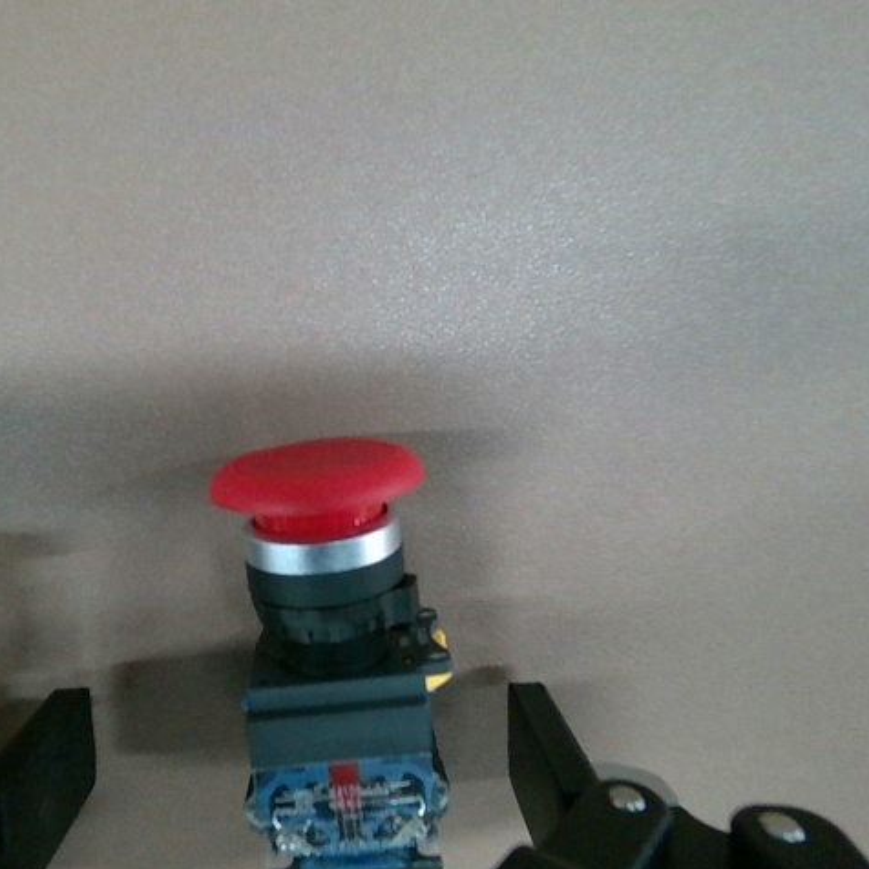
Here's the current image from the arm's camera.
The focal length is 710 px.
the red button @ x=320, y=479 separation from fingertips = 66 millimeters.
